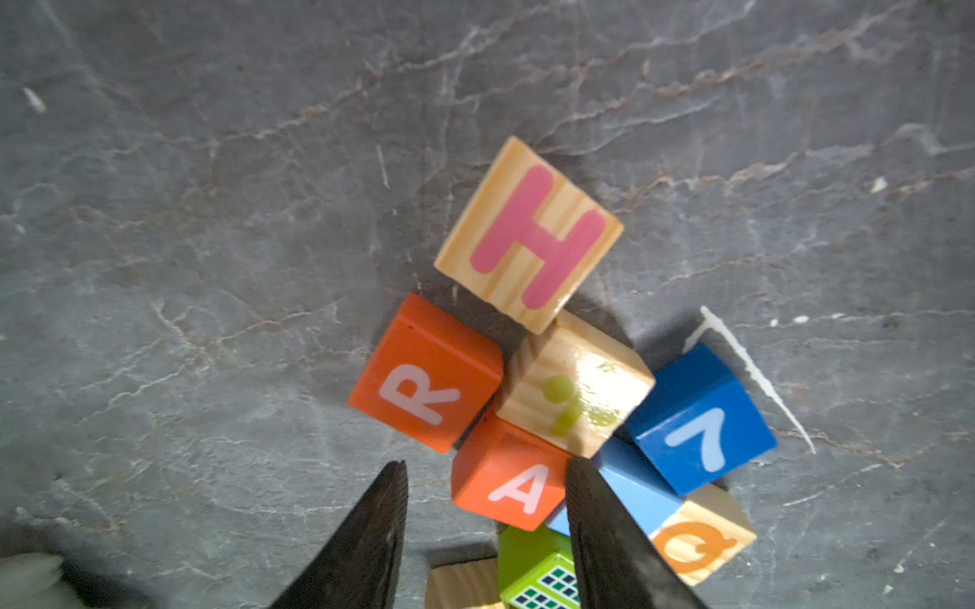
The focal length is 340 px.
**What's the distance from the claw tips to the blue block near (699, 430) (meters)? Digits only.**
0.058

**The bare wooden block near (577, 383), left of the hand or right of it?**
right

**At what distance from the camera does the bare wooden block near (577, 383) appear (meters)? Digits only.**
0.085

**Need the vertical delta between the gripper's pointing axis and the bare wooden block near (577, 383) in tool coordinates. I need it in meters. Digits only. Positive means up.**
0.030

